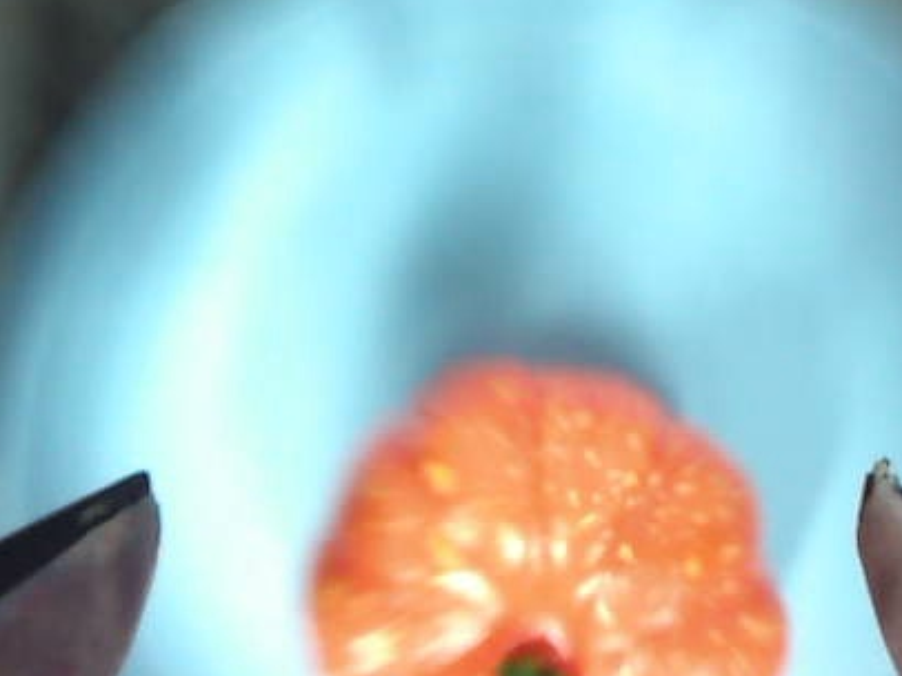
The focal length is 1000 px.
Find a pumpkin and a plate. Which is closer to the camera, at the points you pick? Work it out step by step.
Pumpkin: at (552, 599), depth ≈ 14.6 cm
Plate: at (543, 107), depth ≈ 20.0 cm
Depths: 14.6 < 20.0
Closer: pumpkin
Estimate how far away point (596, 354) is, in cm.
20.2
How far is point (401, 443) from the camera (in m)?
0.152
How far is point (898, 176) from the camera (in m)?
0.191
